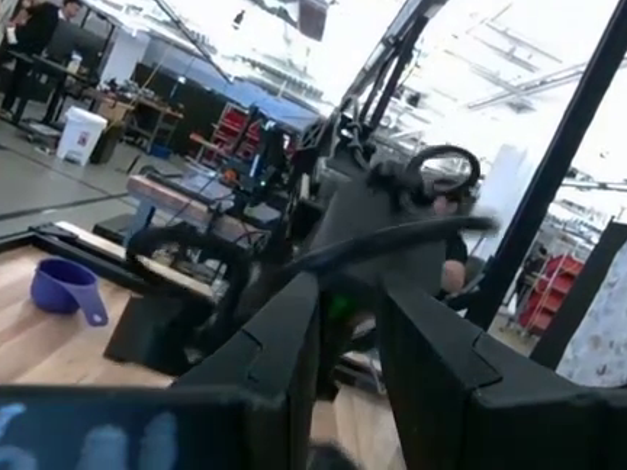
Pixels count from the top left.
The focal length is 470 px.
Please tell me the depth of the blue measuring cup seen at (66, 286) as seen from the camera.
approx. 58.1 cm
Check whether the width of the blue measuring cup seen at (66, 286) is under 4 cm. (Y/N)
N
